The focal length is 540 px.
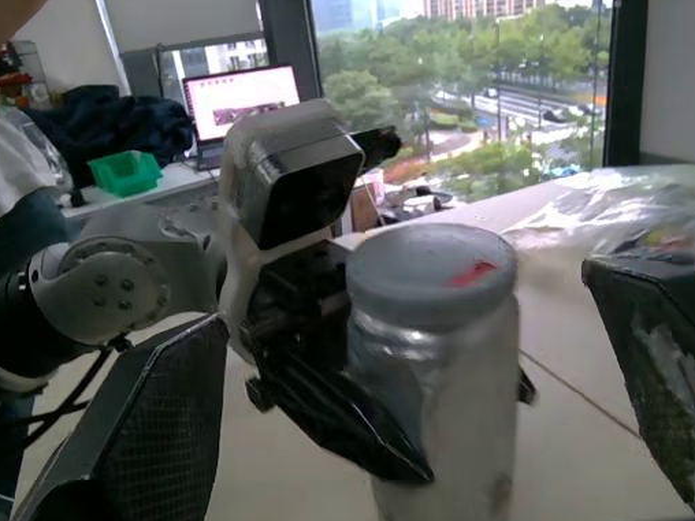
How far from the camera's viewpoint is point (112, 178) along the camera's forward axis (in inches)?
43.98

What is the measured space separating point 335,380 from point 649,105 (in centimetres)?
91.7

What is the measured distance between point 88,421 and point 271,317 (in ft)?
0.46

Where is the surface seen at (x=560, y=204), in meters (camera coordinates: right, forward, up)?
(0.249, 0.626, 0.065)

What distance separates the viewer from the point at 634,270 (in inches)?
3.29

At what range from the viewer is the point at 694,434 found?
68 mm

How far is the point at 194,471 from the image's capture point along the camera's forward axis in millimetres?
78

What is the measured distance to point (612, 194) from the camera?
57.7 centimetres

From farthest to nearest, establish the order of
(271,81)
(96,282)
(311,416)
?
(271,81) > (96,282) > (311,416)

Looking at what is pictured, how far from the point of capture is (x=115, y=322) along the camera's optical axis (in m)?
0.27

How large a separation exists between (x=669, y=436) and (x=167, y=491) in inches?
2.75

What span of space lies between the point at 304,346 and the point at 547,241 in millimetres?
441

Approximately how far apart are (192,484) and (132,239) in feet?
0.69

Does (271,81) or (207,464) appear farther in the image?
(271,81)

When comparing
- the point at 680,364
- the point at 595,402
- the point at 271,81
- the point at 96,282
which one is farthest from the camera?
the point at 271,81

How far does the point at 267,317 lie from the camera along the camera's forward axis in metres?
0.21

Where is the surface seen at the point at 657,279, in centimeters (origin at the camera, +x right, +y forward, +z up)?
(4.5, 7.7, -0.3)

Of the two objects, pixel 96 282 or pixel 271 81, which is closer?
pixel 96 282

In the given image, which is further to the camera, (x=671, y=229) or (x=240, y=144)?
(x=671, y=229)

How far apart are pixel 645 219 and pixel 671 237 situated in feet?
0.10

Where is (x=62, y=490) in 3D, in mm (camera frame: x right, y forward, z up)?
(-32, 60, -26)

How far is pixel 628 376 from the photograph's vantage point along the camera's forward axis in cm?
8.5

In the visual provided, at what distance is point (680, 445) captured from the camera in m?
0.07
